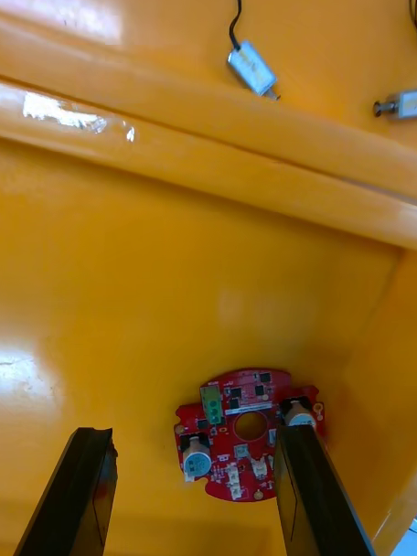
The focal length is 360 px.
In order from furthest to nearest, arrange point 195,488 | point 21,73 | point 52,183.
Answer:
point 195,488, point 52,183, point 21,73

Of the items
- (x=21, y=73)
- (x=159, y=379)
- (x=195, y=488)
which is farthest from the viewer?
(x=195, y=488)

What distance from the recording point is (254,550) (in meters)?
0.275

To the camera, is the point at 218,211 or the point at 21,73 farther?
the point at 218,211

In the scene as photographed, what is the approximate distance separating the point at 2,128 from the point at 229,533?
294mm

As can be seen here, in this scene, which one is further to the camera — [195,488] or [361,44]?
[195,488]

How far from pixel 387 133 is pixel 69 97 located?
0.481 feet

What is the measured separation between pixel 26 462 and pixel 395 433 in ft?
0.712

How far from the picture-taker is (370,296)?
20.6 centimetres

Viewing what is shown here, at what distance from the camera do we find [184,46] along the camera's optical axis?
0.150 m

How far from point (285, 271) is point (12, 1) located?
17.1cm

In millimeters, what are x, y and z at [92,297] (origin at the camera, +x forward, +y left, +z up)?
(189, 61, -10)

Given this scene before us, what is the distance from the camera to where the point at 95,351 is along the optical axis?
0.201 metres

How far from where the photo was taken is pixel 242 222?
0.182 m

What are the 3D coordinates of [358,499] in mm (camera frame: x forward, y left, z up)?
(198, -81, -120)

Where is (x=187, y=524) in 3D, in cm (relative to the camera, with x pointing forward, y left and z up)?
(25.9, 1.5, -17.7)

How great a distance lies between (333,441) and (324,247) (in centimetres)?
12.5

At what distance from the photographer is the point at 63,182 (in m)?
0.166

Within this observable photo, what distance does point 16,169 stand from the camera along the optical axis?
162 millimetres

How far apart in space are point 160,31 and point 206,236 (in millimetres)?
92

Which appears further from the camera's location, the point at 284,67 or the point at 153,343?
the point at 153,343

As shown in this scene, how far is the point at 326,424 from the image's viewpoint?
0.230 meters

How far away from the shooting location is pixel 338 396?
0.742 feet
